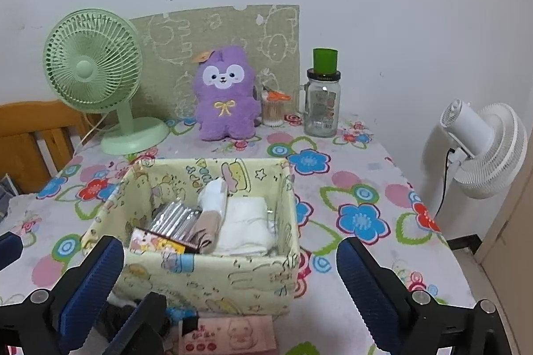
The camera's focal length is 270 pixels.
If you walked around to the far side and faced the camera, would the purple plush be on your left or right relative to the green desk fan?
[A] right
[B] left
[B] left

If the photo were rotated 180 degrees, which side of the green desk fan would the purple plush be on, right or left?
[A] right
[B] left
[B] left

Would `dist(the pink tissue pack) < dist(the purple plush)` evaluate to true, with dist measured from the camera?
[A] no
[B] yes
[B] yes

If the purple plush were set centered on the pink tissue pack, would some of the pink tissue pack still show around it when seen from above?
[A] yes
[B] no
[B] no

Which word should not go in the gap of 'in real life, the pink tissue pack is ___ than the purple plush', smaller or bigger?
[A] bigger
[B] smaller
[A] bigger

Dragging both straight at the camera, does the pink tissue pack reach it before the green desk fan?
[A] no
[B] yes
[B] yes

